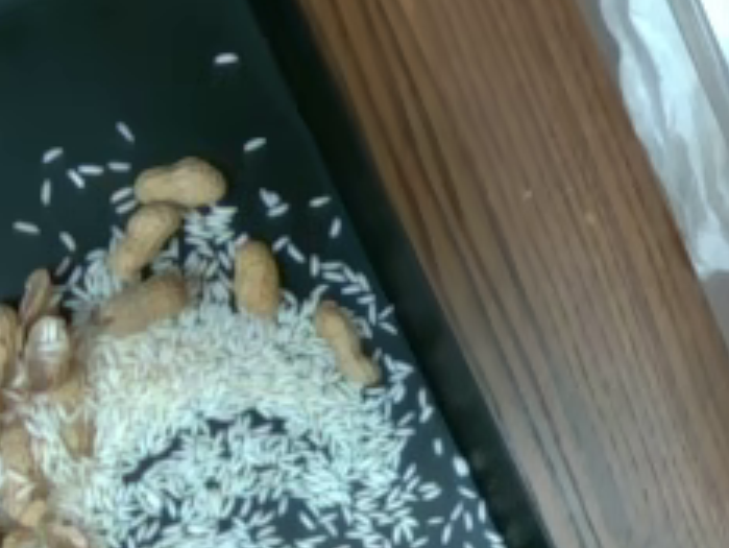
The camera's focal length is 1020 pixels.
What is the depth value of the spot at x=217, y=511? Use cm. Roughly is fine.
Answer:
32 centimetres from the camera.
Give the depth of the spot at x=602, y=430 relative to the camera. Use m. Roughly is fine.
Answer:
Maybe 0.33 metres.
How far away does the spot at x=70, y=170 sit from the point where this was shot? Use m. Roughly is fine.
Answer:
0.32 metres.
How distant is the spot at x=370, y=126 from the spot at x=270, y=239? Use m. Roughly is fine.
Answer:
Just about 0.05 metres.
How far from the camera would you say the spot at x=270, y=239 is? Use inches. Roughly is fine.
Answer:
Somewhere near 13 inches.
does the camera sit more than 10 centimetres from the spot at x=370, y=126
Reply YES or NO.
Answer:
YES
